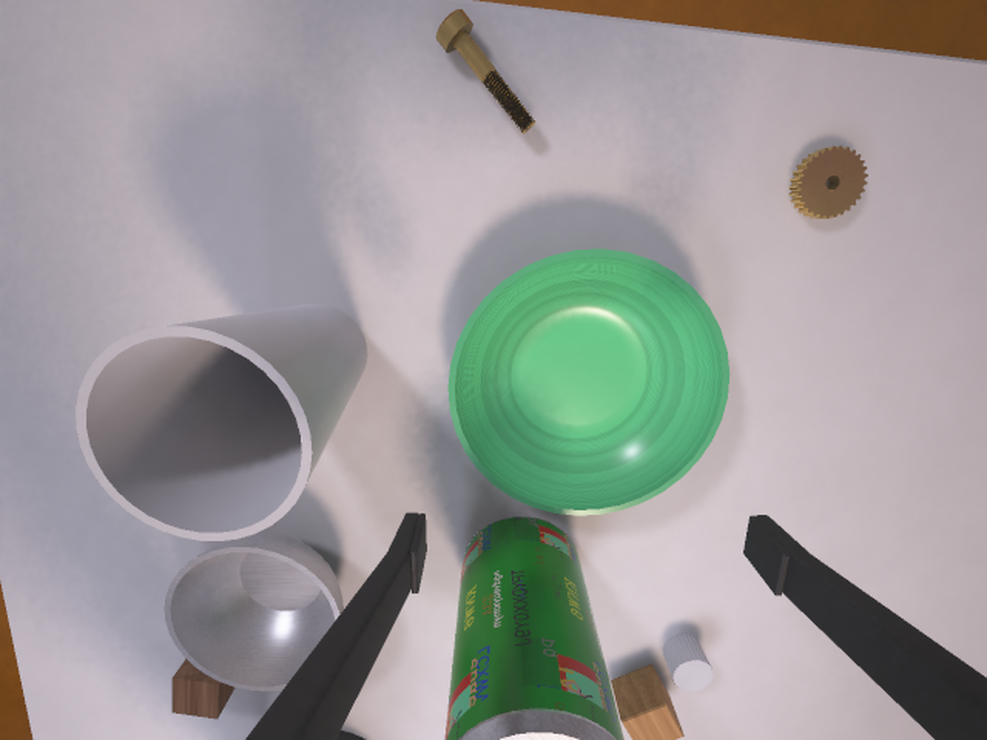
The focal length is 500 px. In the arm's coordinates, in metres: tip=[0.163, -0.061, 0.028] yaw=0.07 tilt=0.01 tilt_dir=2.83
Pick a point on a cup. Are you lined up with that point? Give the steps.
Cup: pixel (218, 417)
Spot straight below the gripper: (551, 414)
Offset right in the picture ≈ -0.140 m
Offset up in the picture ≈ 0.017 m
Picture right, in the arm's axes = (cos(yaw), sin(yaw)) = (cos(0.07), sin(0.07)) = (0.998, 0.070)
Picture up, in the arm's axes = (-sin(yaw), cos(yaw)) = (-0.070, 0.998)
Move = offset right × picture right + offset up × picture up = -0.140 × (0.998, 0.070) + 0.017 × (-0.070, 0.998) = (-0.141, 0.007) m
Target = tip + move = (0.163, -0.061) + (-0.141, 0.007) = (0.022, -0.054) m
Length of the move = √((-0.141)² + 0.007²) = 0.141 m
Lined up (within 0.02 m)? 0.141 ≥ 0.02, so no
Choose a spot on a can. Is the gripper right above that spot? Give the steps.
Can: pixel (528, 642)
Spot straight below the gripper: (551, 414)
Offset right in the picture ≈ -0.015 m
Offset up in the picture ≈ -0.060 m
Picture right, in the arm's axes = (cos(yaw), sin(yaw)) = (cos(0.07), sin(0.07)) = (0.998, 0.070)
Picture up, in the arm's axes = (-sin(yaw), cos(yaw)) = (-0.070, 0.998)
Move = offset right × picture right + offset up × picture up = -0.015 × (0.998, 0.070) + (-0.060) × (-0.070, 0.998) = (-0.011, -0.061) m
Target = tip + move = (0.163, -0.061) + (-0.011, -0.061) = (0.152, -0.122) m
Length of the move = √((-0.011)² + (-0.061)²) = 0.062 m
Lined up (within 0.02 m)? 0.062 ≥ 0.02, so no
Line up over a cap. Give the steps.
Cap: pixel (687, 662)
Spot straight below the gripper: (551, 414)
Offset right in the picture ≈ 0.081 m
Offset up in the picture ≈ -0.143 m
Picture right, in the arm's axes = (cos(yaw), sin(yaw)) = (cos(0.07), sin(0.07)) = (0.998, 0.070)
Picture up, in the arm's axes = (-sin(yaw), cos(yaw)) = (-0.070, 0.998)
Move = offset right × picture right + offset up × picture up = 0.081 × (0.998, 0.070) + (-0.143) × (-0.070, 0.998) = (0.091, -0.137) m
Target = tip + move = (0.163, -0.061) + (0.091, -0.137) = (0.254, -0.198) m
Length of the move = √(0.091² + (-0.137)²) = 0.164 m
Lined up to begin with (within 0.02 m)? 0.164 ≥ 0.02, so no
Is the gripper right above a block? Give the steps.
Block: pixel (645, 706)
Spot straight below the gripper: (551, 414)
Offset right in the picture ≈ 0.059 m
Offset up in the picture ≈ -0.170 m
Picture right, in the arm's axes = (cos(yaw), sin(yaw)) = (cos(0.07), sin(0.07)) = (0.998, 0.070)
Picture up, in the arm's axes = (-sin(yaw), cos(yaw)) = (-0.070, 0.998)
Move = offset right × picture right + offset up × picture up = 0.059 × (0.998, 0.070) + (-0.170) × (-0.070, 0.998) = (0.071, -0.166) m
Target = tip + move = (0.163, -0.061) + (0.071, -0.166) = (0.234, -0.227) m
Length of the move = √(0.071² + (-0.166)²) = 0.181 m
Lined up (within 0.02 m)? 0.181 ≥ 0.02, so no
